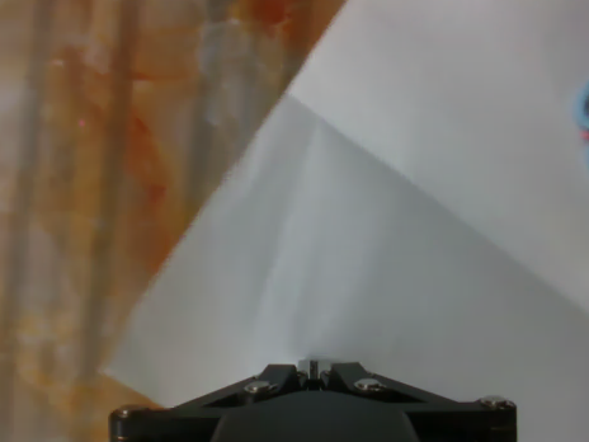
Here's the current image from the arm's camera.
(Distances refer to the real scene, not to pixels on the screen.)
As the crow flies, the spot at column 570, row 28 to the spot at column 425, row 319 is 0.154 metres.
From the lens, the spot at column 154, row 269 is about 0.280 metres away.
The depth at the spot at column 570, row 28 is 0.264 metres.
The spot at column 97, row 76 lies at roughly 0.274 metres from the camera.
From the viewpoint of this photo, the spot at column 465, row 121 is 0.268 metres away.
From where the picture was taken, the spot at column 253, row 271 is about 0.278 metres away.
